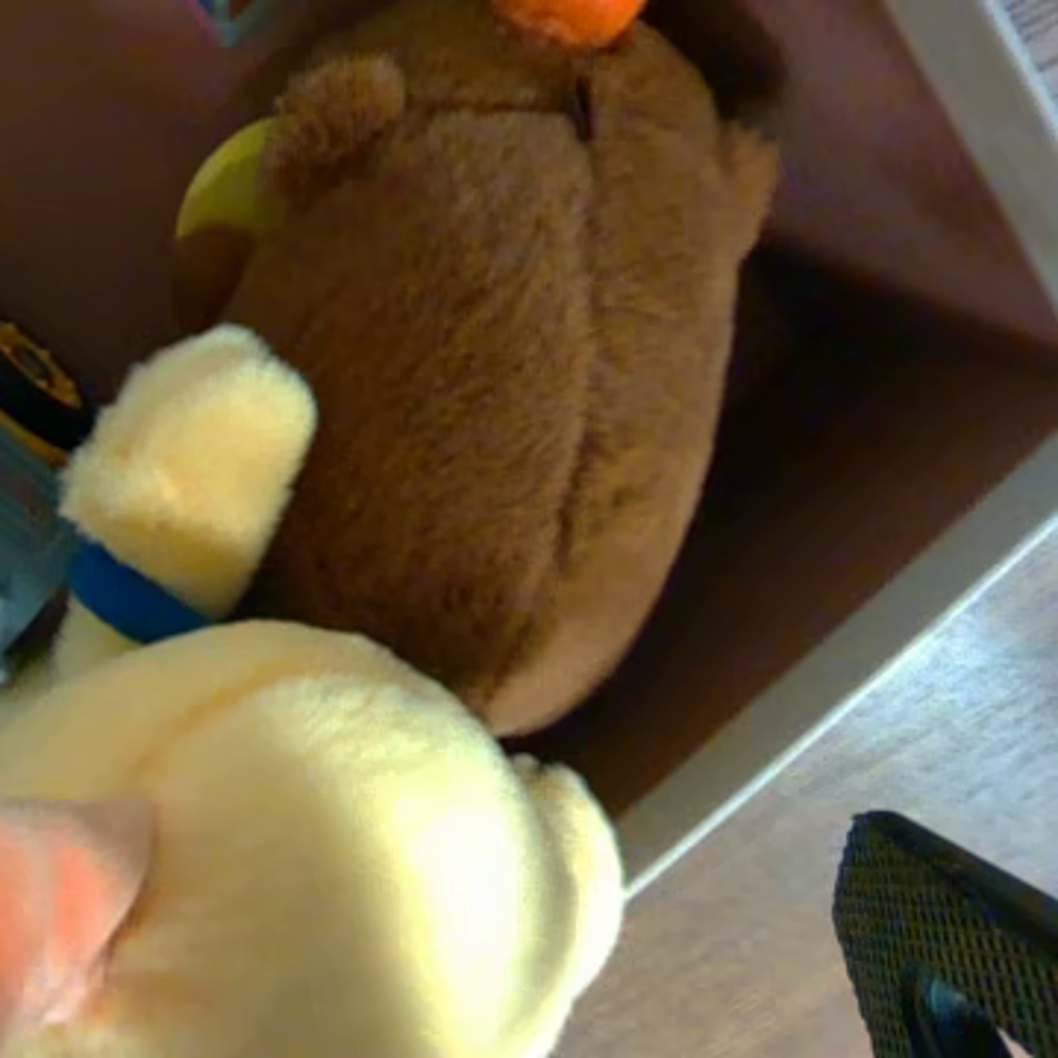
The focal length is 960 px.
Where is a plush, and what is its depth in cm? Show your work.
Location: (521, 186)
Endpoints: (273, 223), (713, 441)
Span in the image = sqrt((713 - 273)^2 + (441 - 223)^2) = 491 px
Real span: about 6.4 cm
Depth = focal length * real span / span in the image = 960 * 6.4 / 491 = 12.5 cm
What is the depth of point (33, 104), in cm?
17.9
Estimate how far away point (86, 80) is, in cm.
17.9
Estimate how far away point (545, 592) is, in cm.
11.9
